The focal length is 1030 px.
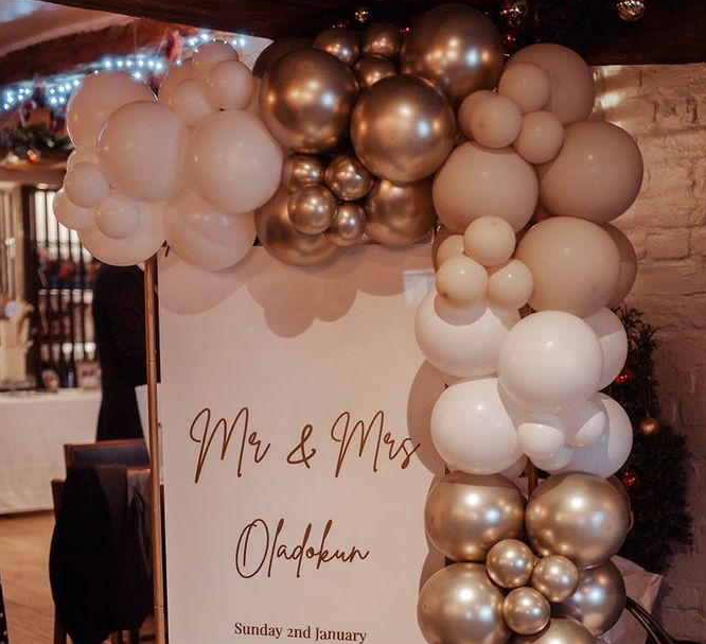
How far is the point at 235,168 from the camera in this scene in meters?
1.84

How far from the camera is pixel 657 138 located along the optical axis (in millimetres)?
2844

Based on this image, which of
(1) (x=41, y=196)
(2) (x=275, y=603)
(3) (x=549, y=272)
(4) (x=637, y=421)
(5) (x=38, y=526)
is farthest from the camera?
(1) (x=41, y=196)

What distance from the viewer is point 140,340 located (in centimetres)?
377

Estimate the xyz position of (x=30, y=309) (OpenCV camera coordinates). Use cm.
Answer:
(-240, -9, 768)

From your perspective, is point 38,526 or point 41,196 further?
point 41,196

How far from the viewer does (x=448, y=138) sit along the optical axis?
177cm

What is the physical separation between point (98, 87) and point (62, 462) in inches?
200

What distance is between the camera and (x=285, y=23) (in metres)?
2.26

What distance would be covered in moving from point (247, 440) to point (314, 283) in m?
0.35

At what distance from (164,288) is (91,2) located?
59 centimetres

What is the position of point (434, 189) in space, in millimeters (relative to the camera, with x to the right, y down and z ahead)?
(143, -233, 1813)

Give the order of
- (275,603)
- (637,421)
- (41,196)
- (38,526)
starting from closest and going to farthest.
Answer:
(275,603) < (637,421) < (38,526) < (41,196)

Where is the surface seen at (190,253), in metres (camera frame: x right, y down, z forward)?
(-0.31, -0.13, 1.99)

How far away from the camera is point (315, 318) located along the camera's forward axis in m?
2.05

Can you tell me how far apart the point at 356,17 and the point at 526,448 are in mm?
982

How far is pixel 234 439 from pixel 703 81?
159 cm

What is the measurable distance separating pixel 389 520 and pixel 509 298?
0.55 meters

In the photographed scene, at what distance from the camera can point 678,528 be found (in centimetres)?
278

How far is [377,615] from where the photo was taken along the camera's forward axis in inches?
79.2

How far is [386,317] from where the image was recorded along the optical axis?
6.60 ft

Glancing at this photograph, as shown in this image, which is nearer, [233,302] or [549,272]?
[549,272]

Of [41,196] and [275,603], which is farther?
[41,196]
